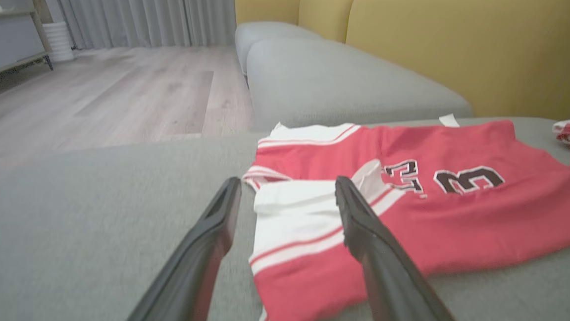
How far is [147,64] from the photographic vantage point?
2.283 metres

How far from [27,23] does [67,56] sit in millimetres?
547

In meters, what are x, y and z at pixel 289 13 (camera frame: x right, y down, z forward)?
(0.049, -1.452, 2.384)

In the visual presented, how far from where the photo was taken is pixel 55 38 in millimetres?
2217

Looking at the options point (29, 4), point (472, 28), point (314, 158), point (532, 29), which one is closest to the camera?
point (314, 158)

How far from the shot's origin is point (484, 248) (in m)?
0.184

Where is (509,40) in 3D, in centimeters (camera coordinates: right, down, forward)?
(57.1, -30.6, 58.7)

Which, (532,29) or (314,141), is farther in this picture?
(532,29)

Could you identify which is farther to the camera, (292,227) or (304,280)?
(292,227)

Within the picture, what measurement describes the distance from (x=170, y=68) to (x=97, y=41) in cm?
165.7

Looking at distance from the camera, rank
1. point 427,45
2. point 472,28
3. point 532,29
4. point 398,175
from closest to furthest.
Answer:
point 398,175
point 532,29
point 472,28
point 427,45

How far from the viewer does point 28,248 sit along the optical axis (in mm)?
197

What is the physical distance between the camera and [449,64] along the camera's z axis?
30.09 inches

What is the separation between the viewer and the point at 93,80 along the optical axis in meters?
1.836

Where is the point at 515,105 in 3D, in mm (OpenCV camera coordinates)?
(603, -145, 605)

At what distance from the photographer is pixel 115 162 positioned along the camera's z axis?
12.26 inches

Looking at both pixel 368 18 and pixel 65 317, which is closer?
pixel 65 317

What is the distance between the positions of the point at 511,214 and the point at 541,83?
60.1 centimetres

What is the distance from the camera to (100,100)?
4.946ft

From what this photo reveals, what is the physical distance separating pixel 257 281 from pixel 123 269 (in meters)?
0.108

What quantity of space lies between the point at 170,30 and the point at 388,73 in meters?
3.216

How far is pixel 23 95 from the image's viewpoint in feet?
5.132

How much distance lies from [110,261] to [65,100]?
73.34 inches
